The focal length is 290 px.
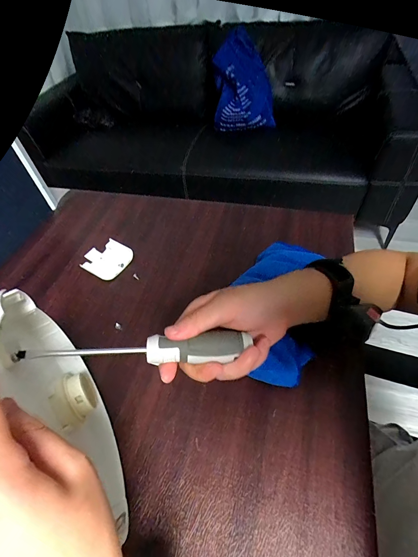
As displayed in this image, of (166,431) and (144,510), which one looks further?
(166,431)

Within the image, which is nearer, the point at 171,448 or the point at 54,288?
the point at 171,448

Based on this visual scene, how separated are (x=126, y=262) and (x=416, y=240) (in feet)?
5.248

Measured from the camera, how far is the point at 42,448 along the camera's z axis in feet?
0.493

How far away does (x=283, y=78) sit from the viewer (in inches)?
55.25

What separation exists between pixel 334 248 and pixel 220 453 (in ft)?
1.485

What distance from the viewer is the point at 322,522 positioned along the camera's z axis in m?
0.269

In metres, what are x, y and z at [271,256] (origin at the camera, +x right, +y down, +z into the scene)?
(0.091, -0.033, 0.431)

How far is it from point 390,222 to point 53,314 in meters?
1.483

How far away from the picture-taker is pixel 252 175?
1.408 metres

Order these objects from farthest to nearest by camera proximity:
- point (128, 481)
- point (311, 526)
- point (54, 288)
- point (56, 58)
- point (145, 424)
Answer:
point (56, 58)
point (54, 288)
point (145, 424)
point (128, 481)
point (311, 526)

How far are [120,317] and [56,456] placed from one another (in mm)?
293

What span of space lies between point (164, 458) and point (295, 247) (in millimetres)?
337

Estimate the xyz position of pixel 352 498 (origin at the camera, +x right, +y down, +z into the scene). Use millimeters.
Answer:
(137, 209, 278)

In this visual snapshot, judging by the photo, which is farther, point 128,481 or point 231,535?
point 128,481

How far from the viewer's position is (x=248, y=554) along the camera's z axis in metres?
0.259

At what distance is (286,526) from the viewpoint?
26.9cm

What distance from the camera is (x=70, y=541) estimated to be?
12.3 centimetres

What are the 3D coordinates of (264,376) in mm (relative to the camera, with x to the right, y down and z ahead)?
(65, 115, 342)

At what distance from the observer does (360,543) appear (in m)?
0.258

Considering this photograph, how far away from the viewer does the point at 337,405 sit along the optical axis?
1.095 feet

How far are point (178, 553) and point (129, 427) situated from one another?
0.123 metres

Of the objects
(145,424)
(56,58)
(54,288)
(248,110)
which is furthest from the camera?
(56,58)
